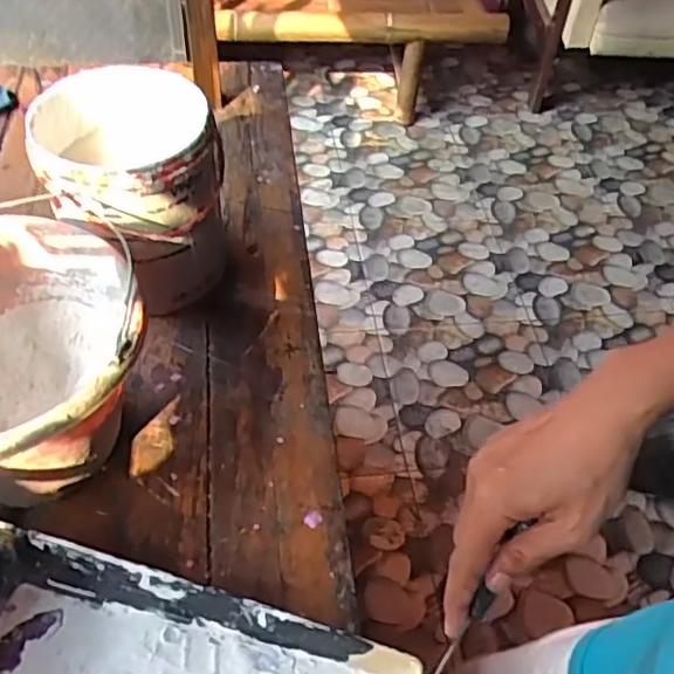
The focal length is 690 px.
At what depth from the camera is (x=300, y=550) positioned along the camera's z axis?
0.590 m

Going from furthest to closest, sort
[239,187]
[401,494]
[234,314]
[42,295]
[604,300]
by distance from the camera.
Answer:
[604,300] → [401,494] → [239,187] → [234,314] → [42,295]

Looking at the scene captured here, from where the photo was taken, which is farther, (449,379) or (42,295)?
(449,379)

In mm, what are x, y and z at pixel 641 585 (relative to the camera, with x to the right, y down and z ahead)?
(582, 475, 1321)

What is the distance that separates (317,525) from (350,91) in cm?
208.0

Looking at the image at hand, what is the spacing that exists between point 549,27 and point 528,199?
0.738m

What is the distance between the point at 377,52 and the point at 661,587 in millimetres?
1842

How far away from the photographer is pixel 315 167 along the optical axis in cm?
214.7

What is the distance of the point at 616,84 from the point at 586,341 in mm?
1281

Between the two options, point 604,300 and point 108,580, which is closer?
point 108,580

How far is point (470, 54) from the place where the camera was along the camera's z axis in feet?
8.450

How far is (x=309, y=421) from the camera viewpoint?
0.673 m

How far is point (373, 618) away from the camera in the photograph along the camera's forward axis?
125.5cm

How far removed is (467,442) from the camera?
1525mm

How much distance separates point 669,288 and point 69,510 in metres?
1.726

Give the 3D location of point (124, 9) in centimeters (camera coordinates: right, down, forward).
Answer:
(-58.7, -90.4, 191.1)

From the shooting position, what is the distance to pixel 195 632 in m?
0.513

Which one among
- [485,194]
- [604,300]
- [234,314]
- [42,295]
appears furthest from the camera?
[485,194]

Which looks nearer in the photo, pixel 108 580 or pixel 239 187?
pixel 108 580

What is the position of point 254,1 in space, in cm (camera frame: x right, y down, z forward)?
(-25.6, -103.9, 214.2)

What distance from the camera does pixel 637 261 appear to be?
6.359 ft

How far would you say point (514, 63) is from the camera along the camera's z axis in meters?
2.551

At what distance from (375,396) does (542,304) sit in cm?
56.6
